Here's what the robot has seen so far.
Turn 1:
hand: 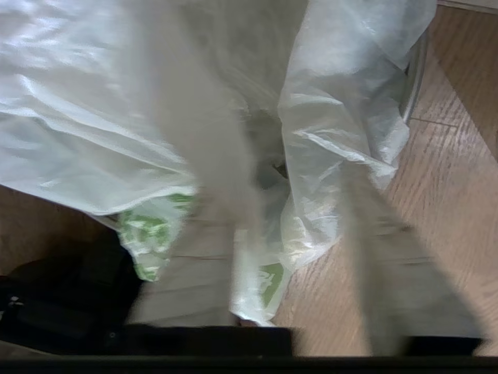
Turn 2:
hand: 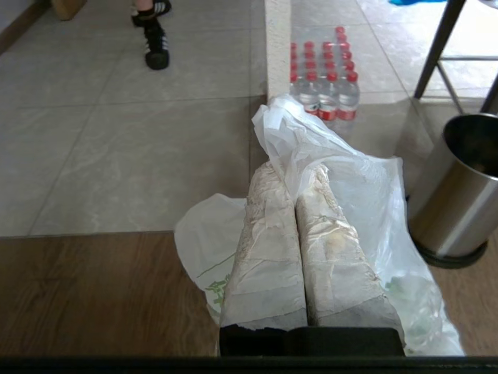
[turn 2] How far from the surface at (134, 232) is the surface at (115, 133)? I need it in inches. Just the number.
18.0
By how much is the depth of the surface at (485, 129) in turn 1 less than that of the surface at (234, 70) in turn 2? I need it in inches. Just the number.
41.9
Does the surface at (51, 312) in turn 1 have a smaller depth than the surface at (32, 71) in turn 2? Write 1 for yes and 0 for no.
1
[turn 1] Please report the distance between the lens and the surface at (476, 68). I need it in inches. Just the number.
14.7
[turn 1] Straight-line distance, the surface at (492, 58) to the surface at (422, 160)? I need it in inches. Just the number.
5.4
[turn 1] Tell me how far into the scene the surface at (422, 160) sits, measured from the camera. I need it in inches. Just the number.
17.3
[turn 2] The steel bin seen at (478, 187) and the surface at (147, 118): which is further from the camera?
surface at (147, 118)
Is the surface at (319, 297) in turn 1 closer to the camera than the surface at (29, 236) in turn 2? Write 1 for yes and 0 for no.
1
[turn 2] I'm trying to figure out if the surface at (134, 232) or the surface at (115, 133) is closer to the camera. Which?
surface at (134, 232)
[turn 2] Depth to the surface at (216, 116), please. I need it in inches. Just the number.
49.2
